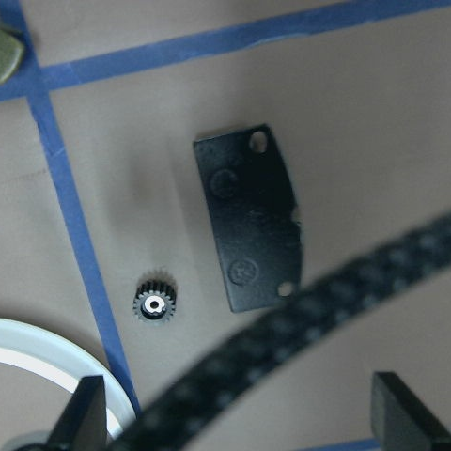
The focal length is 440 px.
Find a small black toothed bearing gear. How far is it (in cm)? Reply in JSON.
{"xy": [154, 305], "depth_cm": 22.2}
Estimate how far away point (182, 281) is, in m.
0.224
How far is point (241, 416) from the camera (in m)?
0.255
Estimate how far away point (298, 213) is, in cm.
21.2
